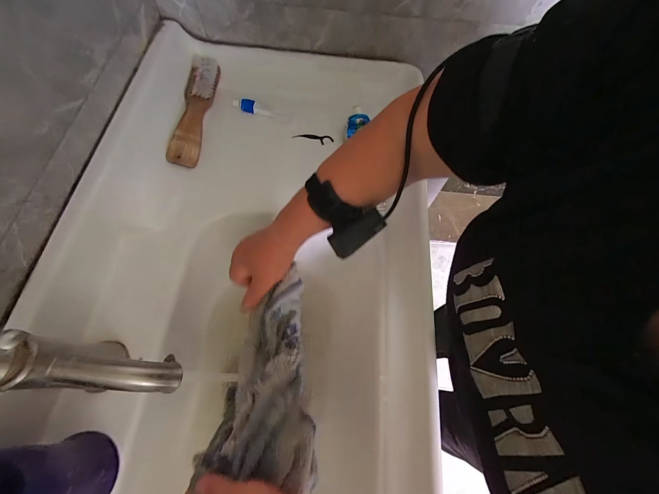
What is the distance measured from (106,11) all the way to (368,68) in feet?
1.259

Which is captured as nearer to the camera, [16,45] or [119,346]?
[16,45]

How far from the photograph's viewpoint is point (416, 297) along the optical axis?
514 mm

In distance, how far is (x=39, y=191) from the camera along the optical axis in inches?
12.74

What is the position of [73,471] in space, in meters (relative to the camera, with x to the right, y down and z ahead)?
(-0.238, 0.210, 0.280)

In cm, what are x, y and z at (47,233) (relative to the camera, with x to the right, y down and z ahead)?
(-31.7, -1.6, 33.6)

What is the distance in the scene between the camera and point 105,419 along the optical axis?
351 millimetres

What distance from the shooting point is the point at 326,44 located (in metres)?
0.512

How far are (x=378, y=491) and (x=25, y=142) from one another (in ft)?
1.852

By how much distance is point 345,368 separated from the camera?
487 millimetres

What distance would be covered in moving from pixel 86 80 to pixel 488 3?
0.584 m

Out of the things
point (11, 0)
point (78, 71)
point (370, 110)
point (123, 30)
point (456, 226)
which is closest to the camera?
point (11, 0)

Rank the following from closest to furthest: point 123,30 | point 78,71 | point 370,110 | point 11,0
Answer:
1. point 11,0
2. point 78,71
3. point 123,30
4. point 370,110

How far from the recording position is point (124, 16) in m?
0.408

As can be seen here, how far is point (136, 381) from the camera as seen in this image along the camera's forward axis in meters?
0.278

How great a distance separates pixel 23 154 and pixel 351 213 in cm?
34.3

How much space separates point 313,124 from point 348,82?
0.098 m

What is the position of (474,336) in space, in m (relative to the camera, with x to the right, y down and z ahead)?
(0.118, 0.073, 0.235)

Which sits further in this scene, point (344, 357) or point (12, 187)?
point (344, 357)

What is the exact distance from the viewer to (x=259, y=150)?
52.4 cm

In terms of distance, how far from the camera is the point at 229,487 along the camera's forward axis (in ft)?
0.807

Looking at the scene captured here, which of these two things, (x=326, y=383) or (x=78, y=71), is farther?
(x=326, y=383)

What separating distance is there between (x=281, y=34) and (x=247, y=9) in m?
0.062
